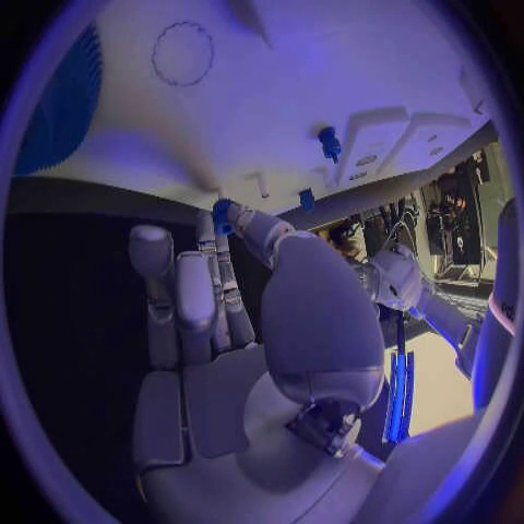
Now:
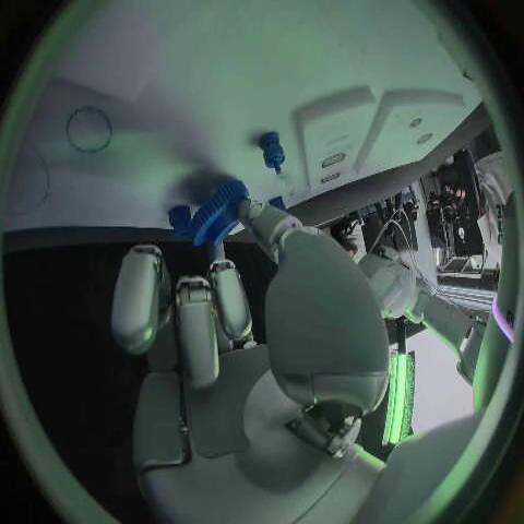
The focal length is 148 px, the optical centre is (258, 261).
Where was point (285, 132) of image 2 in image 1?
[340, 131]
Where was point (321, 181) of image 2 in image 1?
[350, 178]
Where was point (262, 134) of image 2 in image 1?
[323, 130]
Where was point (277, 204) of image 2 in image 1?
[306, 196]
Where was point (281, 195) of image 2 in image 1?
[311, 188]
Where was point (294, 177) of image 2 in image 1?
[332, 171]
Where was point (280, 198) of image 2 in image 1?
[309, 190]
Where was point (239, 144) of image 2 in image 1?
[305, 132]
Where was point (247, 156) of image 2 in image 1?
[305, 145]
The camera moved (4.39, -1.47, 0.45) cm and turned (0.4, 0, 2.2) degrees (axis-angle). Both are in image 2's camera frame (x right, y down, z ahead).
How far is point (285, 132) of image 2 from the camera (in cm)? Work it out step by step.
Same point in image 1: (340, 131)
Lens distortion: too large to triangulate
Depth by eye ≈ 8.5 cm
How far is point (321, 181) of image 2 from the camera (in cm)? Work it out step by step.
Same point in image 1: (350, 178)
Lens distortion: too large to triangulate
Depth by eye ≈ 16.3 cm
